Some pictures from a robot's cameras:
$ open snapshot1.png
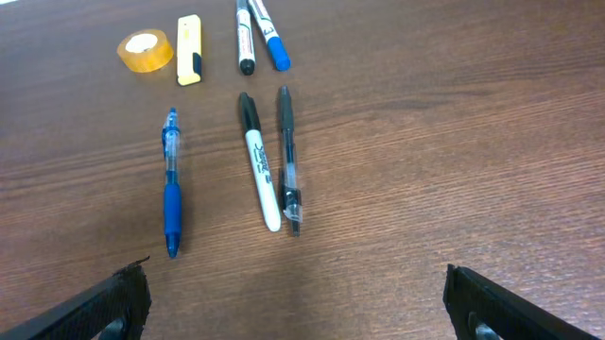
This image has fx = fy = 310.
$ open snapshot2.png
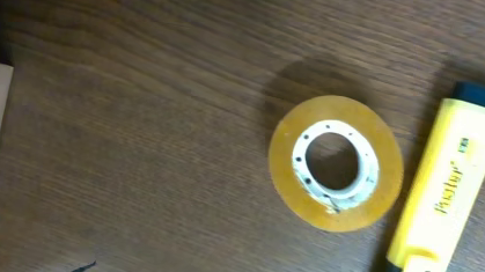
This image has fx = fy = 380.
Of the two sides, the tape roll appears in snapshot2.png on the right.
